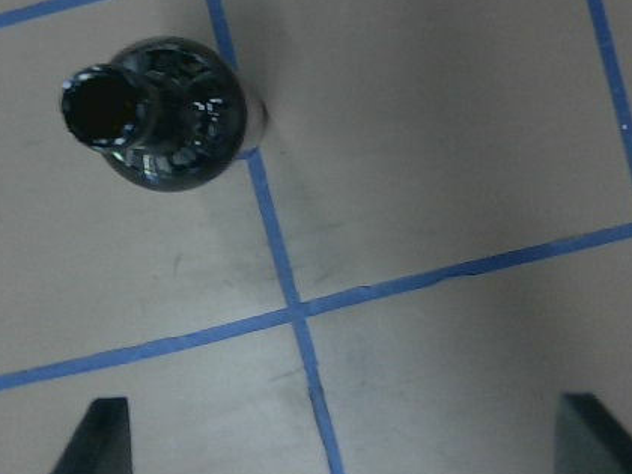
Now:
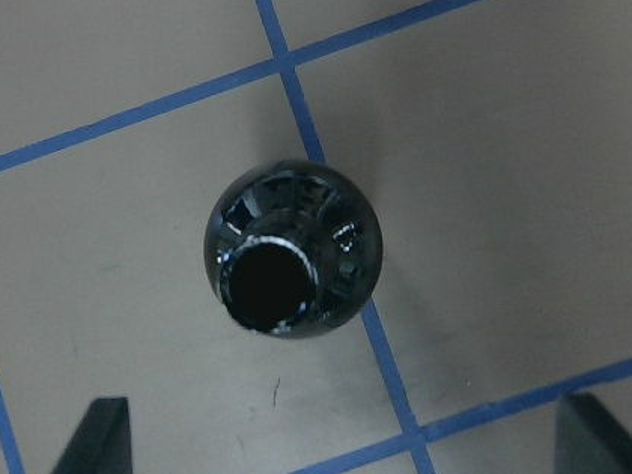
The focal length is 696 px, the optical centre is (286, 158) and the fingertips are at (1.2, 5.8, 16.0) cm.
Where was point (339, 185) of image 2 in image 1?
[217, 67]
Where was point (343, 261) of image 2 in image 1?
[211, 128]
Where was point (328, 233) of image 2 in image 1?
[193, 100]
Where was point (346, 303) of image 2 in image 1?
[211, 161]
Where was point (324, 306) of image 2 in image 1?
[194, 162]
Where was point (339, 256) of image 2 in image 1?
[205, 122]
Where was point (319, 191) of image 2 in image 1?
[196, 67]
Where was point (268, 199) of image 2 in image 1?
[148, 64]
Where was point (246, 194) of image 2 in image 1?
[128, 59]
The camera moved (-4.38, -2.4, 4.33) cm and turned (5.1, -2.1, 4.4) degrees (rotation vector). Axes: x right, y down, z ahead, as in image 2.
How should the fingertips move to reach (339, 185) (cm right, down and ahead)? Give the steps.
Match in image 1: (217, 67)
Lens distortion: small
With the camera's turn undone = (217, 67) rotated by (-5.1, 2.1, -4.4) degrees = (239, 134)
Shift in x = 239 - 339 = -100 px
Pixels from centre = 239 - 286 = -47 px
Depth = (focal length · move right - pixels from centre · move ahead) / shift = (696 · (-4.38) - (-47) · 4.33) / (-100) = (-3048.48 - (-203.51)) / (-100) = -2844.97 / (-100) = 28.4 cm
Right of the camera = (x - centre x) · depth / focal length = (339 - 286) · 28.4 / 696 = 2.2 cm
Down from the camera = (y - centre y) · depth / focal length = (185 - 158) · 28.4 / 696 = 1.1 cm
From the fingertips = (right, down, depth) - fingertips = (2.2, 1.1, 28.4) - (1.2, 5.8, 16.0) = (1.0, -4.7, 12.4) cm
Would the fingertips close on that exact spot? no
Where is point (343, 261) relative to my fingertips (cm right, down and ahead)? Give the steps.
Match in image 1: (211, 128)
Lens distortion: small
With the camera's turn undone = (211, 128) rotated by (-5.1, 2.1, -4.4) degrees = (237, 195)
Shift in x = 237 - 343 = -106 px
Pixels from centre = 237 - 286 = -49 px
Depth = (focal length · move right - pixels from centre · move ahead) / shift = (696 · (-4.38) - (-49) · 4.33) / (-106) = (-3048.48 - (-212.17)) / (-106) = -2836.31 / (-106) = 26.8 cm
Right of the camera = (x - centre x) · depth / focal length = (343 - 286) · 26.8 / 696 = 2.2 cm
Down from the camera = (y - centre y) · depth / focal length = (261 - 158) · 26.8 / 696 = 4.0 cm
From the fingertips = (right, down, depth) - fingertips = (2.2, 4.0, 26.8) - (1.2, 5.8, 16.0) = (1.0, -1.8, 10.8) cm
Would the fingertips close on that exact spot? no
